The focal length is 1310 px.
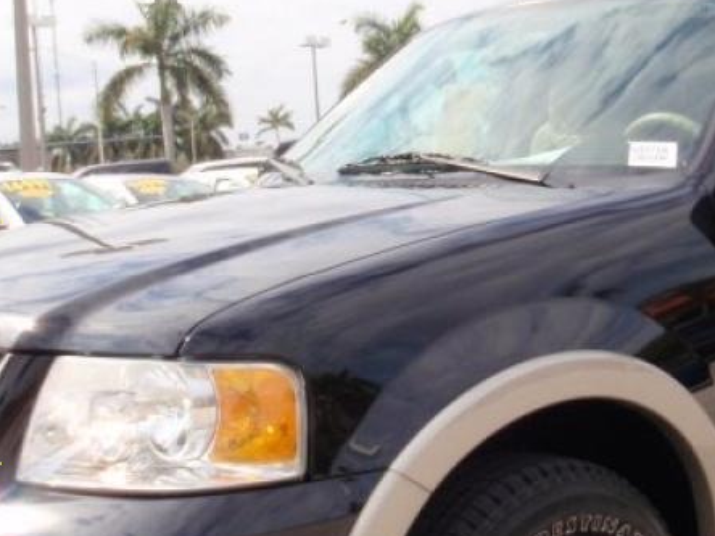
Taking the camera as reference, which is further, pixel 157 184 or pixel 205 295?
pixel 157 184

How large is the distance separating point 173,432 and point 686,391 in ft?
3.64

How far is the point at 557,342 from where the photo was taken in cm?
252

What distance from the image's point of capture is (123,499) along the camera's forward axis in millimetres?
2183

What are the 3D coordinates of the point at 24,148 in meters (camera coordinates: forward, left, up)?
(19.92, 4.88, 1.76)

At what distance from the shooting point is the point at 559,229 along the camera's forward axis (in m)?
2.66

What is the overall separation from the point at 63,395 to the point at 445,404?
2.16 ft

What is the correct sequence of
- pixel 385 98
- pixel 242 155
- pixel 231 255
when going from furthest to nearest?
pixel 242 155, pixel 385 98, pixel 231 255

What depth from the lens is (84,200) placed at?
517 inches

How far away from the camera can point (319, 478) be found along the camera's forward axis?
2216 millimetres

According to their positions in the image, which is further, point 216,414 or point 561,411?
point 561,411

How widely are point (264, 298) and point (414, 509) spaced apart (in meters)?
0.45

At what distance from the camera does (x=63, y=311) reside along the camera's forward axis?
2.37 meters

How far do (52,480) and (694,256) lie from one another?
4.64 ft

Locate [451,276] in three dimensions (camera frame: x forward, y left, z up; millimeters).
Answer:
(2455, -178, -15)

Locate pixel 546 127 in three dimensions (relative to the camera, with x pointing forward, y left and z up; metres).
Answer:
(3.36, -0.49, 0.36)

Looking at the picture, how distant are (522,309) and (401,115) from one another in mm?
1462

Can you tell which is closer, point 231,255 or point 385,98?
point 231,255

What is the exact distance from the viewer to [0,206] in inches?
495

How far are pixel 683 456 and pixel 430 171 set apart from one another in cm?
104

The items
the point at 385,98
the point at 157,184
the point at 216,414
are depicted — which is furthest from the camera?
the point at 157,184

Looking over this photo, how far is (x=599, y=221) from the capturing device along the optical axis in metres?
2.72

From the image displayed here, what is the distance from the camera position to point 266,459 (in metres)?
2.21
